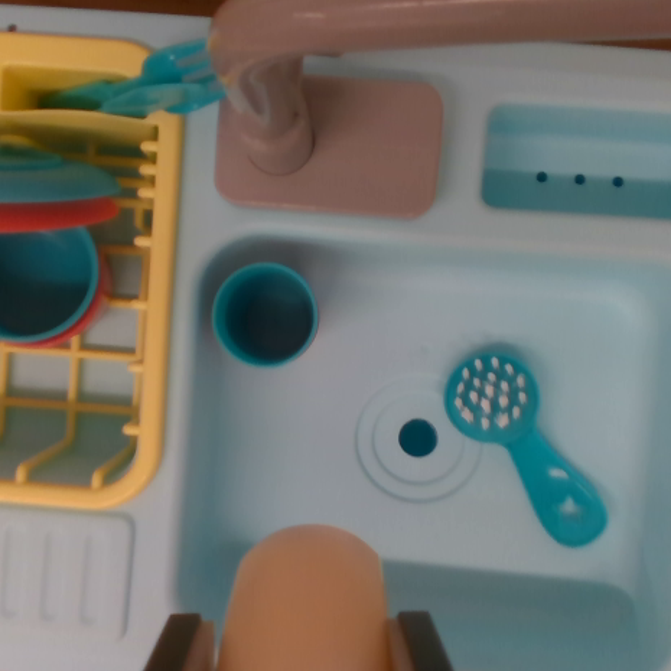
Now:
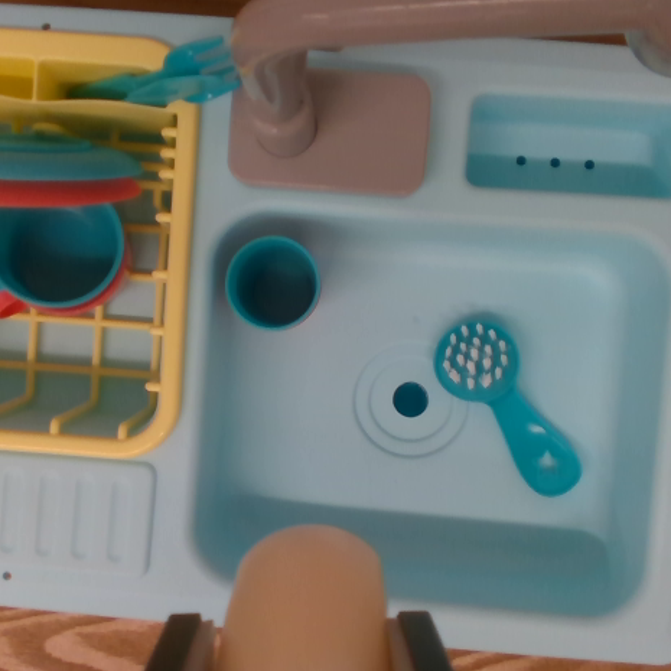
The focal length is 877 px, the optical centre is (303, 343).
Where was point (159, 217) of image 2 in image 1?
[138, 240]
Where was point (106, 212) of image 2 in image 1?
[79, 236]
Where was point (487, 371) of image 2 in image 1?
[503, 410]
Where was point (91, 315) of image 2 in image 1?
[67, 345]
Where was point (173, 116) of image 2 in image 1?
[154, 128]
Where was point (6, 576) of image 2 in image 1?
out of view
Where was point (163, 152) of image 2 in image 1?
[143, 168]
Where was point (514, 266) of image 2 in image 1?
[532, 292]
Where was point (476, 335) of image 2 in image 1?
[492, 370]
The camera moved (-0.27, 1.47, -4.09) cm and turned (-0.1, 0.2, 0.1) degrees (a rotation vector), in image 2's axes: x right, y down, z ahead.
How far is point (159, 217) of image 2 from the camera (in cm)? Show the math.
Same point in image 1: (138, 240)
Lens distortion: small
With the camera's turn undone = (138, 240) rotated by (0.1, -0.2, -0.1) degrees = (135, 239)
Shift in x = 135 − 159 = -24 px
Pixels from centre = 135 − 303 = -168 px
Depth = (focal length × move right − pixels from centre × move ahead) / shift = (877 × (-0.27) − (-168) × (-4.09)) / (-24) = (-236.79 − 687.12) / (-24) = -923.91 / (-24) = 38.5 cm
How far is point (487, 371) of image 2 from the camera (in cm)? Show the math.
Same point in image 1: (503, 410)
Lens distortion: small
With the camera's turn undone = (503, 410) rotated by (0.1, -0.2, -0.1) degrees = (500, 408)
Shift in y = 408 − 371 = 37 px
Pixels from centre = 408 − 343 = 65 px
Depth = (focal length × move down − pixels from centre × move ahead) / shift = (877 × 1.47 − 65 × (-4.09)) / 37 = (1289.19 − (-265.85)) / 37 = 1555.04 / 37 = 42.0 cm
